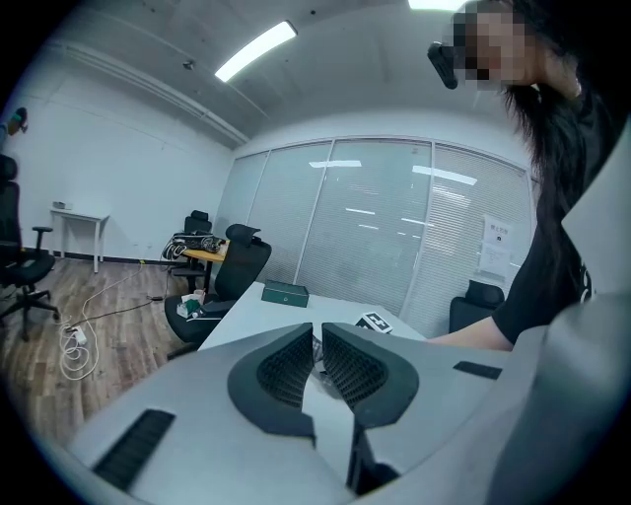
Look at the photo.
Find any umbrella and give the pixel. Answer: I'd need a view that shows the umbrella, and this one doesn't.
Find a black chair. Give the pixel, then the depth in feet. Answer: <241, 264>, 3.4 ft
What depth does the camera see the spot at pixel <252, 220> at (feet)? Answer: It's 6.4 ft away.
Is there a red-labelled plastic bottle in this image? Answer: no
What depth would a depth sensor at the camera report for the white table at <259, 312> (feet)? Answer: That's 1.9 ft.
